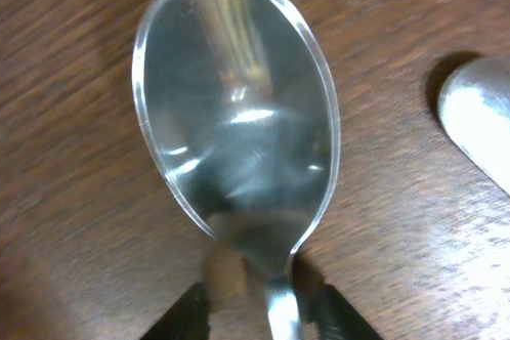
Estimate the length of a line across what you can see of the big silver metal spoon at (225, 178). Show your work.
Real span ≈ 4.5 cm
Opposite edges: (165, 178), (335, 178)
Span in pixels = 335 - 165 = 170 px
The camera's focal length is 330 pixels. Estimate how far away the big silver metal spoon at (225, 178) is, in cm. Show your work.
Distance from the camera = focal length · real span / span in pixels = 330 · 4.5 / 170 = 8.7 cm
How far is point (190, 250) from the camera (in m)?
0.10
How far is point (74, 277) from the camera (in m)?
0.10
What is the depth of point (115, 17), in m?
0.08
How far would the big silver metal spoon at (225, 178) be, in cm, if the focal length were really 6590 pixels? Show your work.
Distance from the camera = focal length · real span / span in pixels = 6590 · 4.5 / 170 = 174.4 cm
